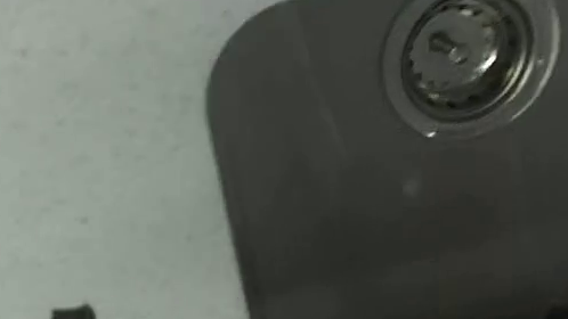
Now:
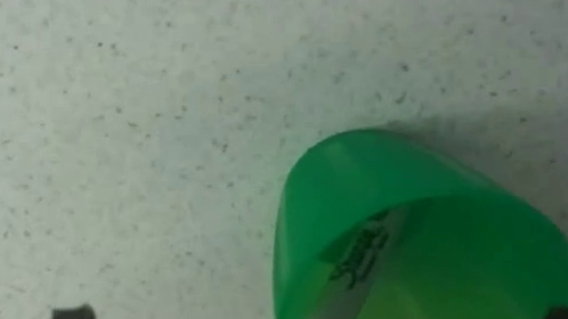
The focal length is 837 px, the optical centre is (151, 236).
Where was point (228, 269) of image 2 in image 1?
out of view
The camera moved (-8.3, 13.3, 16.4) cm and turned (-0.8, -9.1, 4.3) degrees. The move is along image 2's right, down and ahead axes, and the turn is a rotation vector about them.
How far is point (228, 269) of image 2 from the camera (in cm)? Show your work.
Match in image 1: out of view, so can't triangulate
Estimated depth ≈ 29.5 cm
